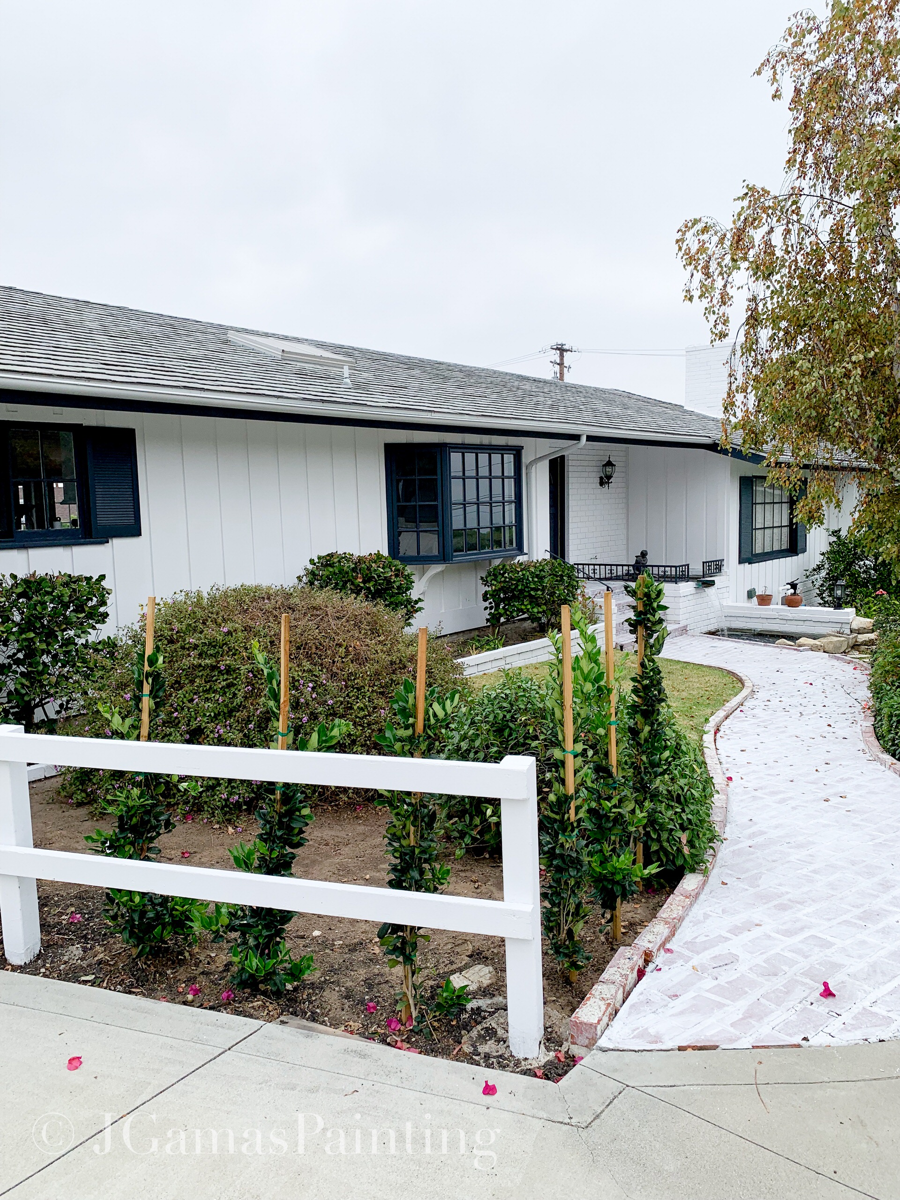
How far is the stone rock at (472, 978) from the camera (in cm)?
361.9
